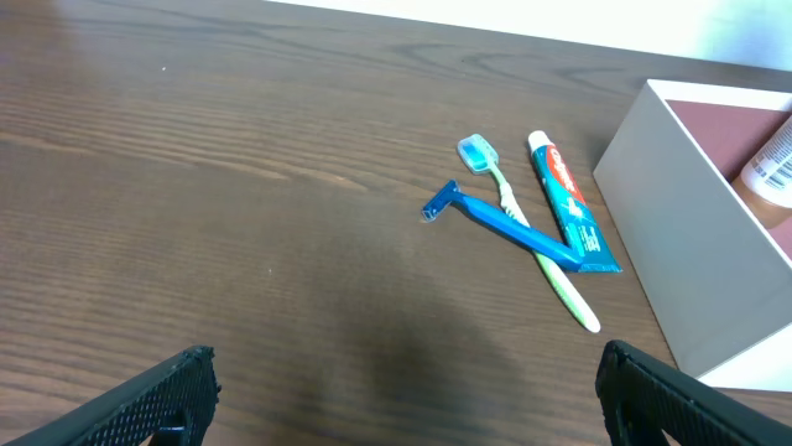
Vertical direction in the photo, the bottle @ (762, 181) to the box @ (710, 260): down.
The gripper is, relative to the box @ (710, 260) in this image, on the left.
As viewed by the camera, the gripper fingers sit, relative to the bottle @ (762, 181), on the left.
